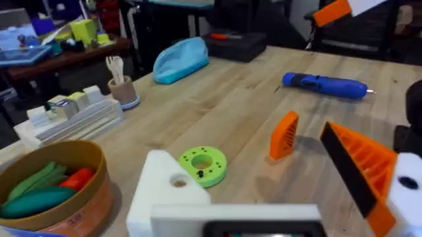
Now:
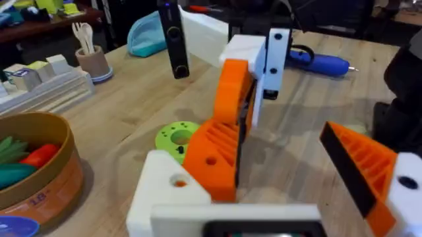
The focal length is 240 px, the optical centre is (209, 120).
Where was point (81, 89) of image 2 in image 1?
[112, 116]
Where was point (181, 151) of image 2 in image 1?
[201, 175]
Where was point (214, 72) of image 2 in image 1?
[232, 98]
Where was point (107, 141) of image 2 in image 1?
[134, 164]
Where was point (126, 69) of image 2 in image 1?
[151, 96]
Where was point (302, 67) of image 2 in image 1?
[319, 91]
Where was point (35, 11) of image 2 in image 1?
[73, 43]
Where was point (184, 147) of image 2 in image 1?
[204, 171]
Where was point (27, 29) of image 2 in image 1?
[65, 59]
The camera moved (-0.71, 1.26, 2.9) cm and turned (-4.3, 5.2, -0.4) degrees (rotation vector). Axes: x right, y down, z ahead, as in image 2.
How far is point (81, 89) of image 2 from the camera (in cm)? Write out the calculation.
Match in image 1: (112, 116)
Lens distortion: small
Corrected for the turn = (112, 116) rotated by (4.3, -5.2, 0.4) degrees = (85, 97)
Disparity in y = 97 - 89 = 8 px, too small to triangulate
Depth by eye ≈ 51.5 cm
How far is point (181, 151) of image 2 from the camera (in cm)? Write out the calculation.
Match in image 1: (201, 175)
Lens distortion: small
Corrected for the turn = (201, 175) rotated by (4.3, -5.2, 0.4) degrees = (179, 157)
Disparity in y = 157 - 151 = 6 px, too small to triangulate
Depth by eye ≈ 37.1 cm
